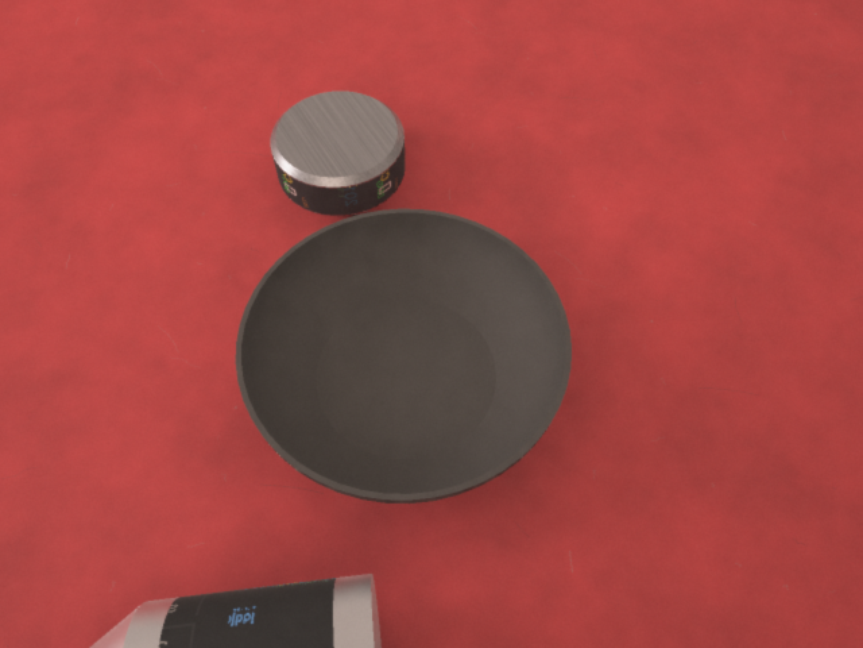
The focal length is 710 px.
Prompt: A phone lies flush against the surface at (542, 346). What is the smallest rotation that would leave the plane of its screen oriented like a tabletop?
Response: 52 deg.

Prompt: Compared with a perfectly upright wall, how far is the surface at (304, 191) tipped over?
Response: 0 deg.

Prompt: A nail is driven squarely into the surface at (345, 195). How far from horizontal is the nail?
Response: 0 deg.

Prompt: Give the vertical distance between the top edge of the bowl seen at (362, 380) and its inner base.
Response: 4 cm.

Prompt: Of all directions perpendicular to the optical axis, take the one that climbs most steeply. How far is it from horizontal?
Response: 32 deg.

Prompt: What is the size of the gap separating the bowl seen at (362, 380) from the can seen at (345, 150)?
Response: 4 cm.

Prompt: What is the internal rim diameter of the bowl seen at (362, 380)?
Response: 16 cm.

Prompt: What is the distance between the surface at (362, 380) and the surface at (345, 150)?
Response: 15 cm.

